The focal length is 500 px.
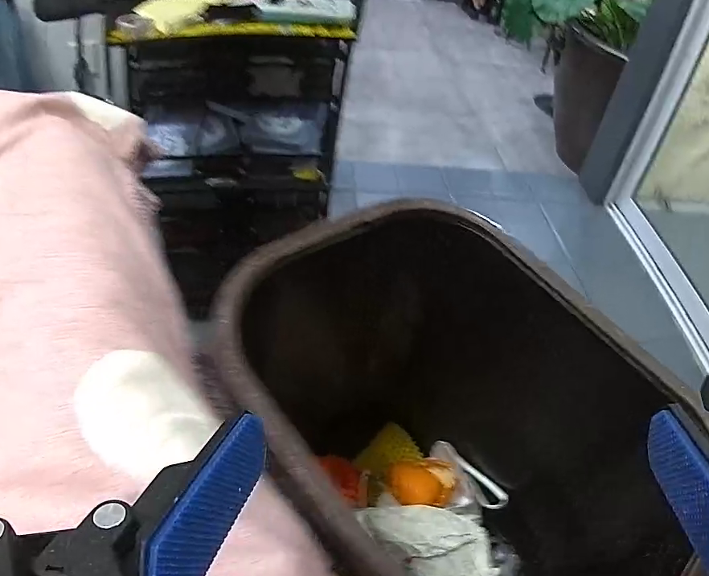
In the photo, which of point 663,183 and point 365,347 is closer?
point 365,347

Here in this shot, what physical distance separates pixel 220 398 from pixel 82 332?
8.0 centimetres

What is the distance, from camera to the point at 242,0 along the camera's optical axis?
529 millimetres

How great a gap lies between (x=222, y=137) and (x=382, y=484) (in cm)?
55.3

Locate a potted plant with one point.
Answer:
(586, 9)

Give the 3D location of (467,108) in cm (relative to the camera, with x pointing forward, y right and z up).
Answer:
(224.9, 52.6, 87.7)

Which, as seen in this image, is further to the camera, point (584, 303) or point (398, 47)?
point (398, 47)

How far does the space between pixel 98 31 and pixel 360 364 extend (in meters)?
0.963

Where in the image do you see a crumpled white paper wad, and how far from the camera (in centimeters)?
(433, 548), 38.1 centimeters

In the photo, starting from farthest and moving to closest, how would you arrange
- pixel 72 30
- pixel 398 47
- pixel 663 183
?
pixel 398 47 → pixel 663 183 → pixel 72 30

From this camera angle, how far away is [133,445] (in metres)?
0.153

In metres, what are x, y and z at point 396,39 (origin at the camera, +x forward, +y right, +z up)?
(2.880, 0.212, 1.581)

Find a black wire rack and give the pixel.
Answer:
[240,57]

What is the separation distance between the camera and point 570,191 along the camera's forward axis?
160.1 centimetres

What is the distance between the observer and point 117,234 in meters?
0.244

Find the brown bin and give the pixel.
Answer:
(252, 290)

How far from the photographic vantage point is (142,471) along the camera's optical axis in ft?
0.480

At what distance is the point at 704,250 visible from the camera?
131.5 centimetres

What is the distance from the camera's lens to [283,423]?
22.2 centimetres

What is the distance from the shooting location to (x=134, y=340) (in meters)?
0.196

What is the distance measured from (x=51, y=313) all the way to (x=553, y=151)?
2.200 m
